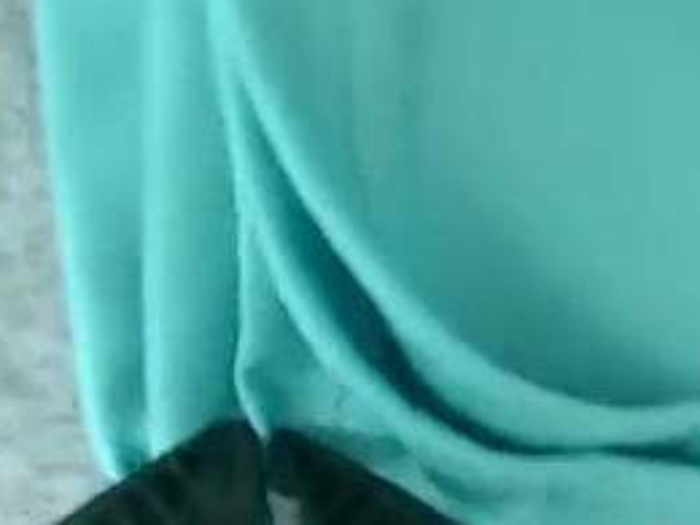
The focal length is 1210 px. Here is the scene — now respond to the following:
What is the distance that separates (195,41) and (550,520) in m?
0.06

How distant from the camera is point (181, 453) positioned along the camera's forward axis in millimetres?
123

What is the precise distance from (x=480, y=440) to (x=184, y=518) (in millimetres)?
32

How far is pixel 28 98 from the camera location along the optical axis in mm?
131

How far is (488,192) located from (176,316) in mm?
34

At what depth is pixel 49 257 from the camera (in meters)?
0.14

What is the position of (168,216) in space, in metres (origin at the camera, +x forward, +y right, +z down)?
(0.117, -0.018, -0.004)

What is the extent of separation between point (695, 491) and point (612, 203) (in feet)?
0.11

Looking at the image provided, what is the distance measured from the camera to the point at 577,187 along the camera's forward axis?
0.375 ft

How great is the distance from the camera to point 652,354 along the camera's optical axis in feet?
0.40

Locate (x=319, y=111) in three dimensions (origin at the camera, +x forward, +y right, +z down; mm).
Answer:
(107, -3, -13)

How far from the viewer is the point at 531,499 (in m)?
0.13

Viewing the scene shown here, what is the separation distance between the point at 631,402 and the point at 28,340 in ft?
0.23

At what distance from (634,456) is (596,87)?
0.04 metres

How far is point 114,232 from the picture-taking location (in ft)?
0.40

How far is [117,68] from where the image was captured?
11.5 cm

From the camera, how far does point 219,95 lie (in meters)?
0.11

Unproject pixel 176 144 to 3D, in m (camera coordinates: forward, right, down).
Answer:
(0.114, -0.016, -0.011)
